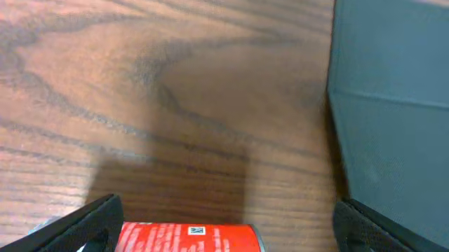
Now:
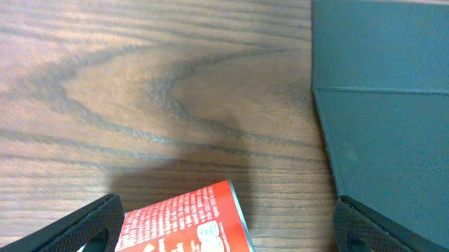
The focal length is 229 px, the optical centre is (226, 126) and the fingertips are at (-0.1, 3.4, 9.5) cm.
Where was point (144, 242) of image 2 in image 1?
out of view
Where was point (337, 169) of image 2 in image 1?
[354, 189]
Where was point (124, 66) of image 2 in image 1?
[104, 37]
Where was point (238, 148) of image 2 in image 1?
[235, 153]
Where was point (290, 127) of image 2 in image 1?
[298, 134]
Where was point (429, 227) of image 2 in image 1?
out of view
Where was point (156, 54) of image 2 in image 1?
[145, 28]
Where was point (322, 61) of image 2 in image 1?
[342, 59]
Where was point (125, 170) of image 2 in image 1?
[93, 168]
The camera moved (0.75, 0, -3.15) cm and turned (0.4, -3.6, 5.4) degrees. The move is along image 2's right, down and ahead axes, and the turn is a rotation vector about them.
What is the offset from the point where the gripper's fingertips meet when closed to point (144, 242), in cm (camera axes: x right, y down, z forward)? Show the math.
Same point in image 1: out of view, so can't triangulate
Depth ≈ 11.8 cm
Right of the camera = (x − centre x) × depth ÷ focal length = (144 − 226) × 11.8 ÷ 229 = -4.2 cm
Down from the camera = (y − centre y) × depth ÷ focal length = (242 − 126) × 11.8 ÷ 229 = 6.0 cm
From the fingertips = (right, down, depth) − fingertips = (-4.2, 6.0, 11.8) − (-0.1, 3.4, 9.5) = (-4.1, 2.6, 2.3) cm
Between the fingers? no
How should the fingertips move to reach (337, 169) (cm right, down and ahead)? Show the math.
Same point in image 1: (354, 189)
Lens distortion: small
With the camera's turn undone = (354, 189) rotated by (-0.4, 3.6, -5.4) degrees = (380, 180)
Shift in x = 380 − 337 = 43 px
Pixels from centre = 380 − 226 = 154 px
Depth = (focal length × move right − pixels from centre × move ahead) ÷ shift = (229 × 0.75 − 154 × (-3.15)) ÷ 43 = (171.75 − (-485.1)) ÷ 43 = 656.85 ÷ 43 = 15.3 cm
Right of the camera = (x − centre x) × depth ÷ focal length = (337 − 226) × 15.3 ÷ 229 = 7.4 cm
Down from the camera = (y − centre y) × depth ÷ focal length = (169 − 126) × 15.3 ÷ 229 = 2.9 cm
From the fingertips = (right, down, depth) − fingertips = (7.4, 2.9, 15.3) − (-0.1, 3.4, 9.5) = (7.5, -0.5, 5.8) cm
Between the fingers? no
